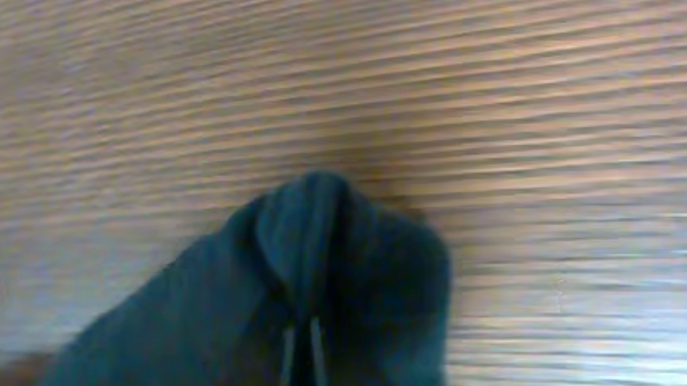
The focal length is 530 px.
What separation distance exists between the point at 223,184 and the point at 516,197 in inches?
2.34

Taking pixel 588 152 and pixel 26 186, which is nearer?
pixel 588 152

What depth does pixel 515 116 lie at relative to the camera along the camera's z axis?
99 millimetres

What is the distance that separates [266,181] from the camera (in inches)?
4.38

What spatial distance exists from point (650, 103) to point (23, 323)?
0.488 feet

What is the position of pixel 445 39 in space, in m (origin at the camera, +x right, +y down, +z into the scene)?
(0.019, -0.029, 0.100)

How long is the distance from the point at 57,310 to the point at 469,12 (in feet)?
0.39

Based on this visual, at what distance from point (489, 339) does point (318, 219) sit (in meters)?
0.04

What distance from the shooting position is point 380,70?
10.3 cm

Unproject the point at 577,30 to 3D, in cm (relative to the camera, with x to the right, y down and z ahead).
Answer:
(4.1, -2.9, 9.5)

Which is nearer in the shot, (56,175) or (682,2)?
(682,2)

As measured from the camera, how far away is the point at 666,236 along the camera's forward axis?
0.317 feet

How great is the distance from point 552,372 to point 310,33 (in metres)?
0.08

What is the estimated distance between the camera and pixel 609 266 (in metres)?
0.10

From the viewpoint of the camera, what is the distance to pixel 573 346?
10.2 centimetres

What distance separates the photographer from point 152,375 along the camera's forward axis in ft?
0.36

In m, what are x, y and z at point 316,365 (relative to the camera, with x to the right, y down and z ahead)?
(-0.004, 0.023, 0.070)

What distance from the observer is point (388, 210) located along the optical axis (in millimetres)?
105

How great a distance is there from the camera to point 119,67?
0.379 ft

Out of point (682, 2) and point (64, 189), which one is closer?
point (682, 2)

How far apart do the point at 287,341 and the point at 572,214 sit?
58 millimetres
